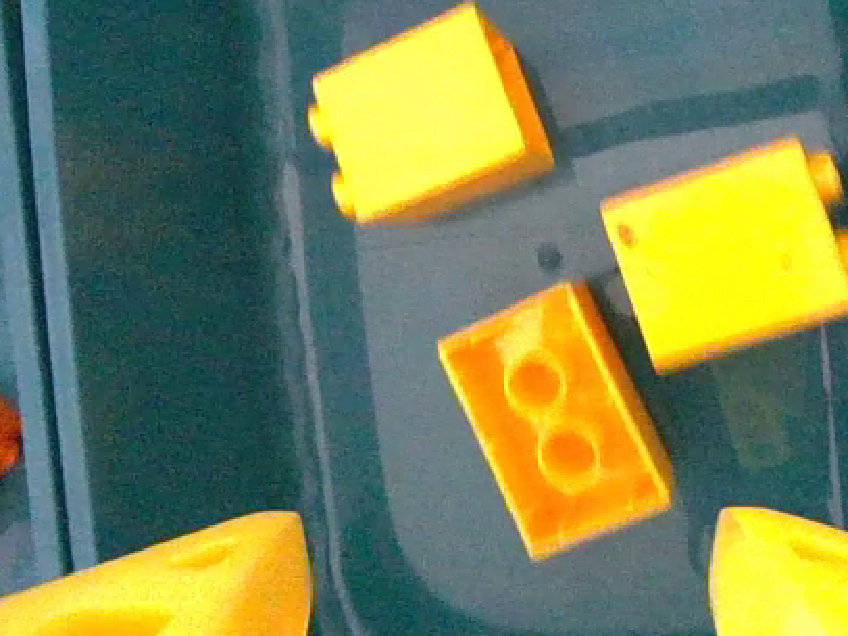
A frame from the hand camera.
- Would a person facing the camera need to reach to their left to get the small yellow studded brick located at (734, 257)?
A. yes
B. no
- A
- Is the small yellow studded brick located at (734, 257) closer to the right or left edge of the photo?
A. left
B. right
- B
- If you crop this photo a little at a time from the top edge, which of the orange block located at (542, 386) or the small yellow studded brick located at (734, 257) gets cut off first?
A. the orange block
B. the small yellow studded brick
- B
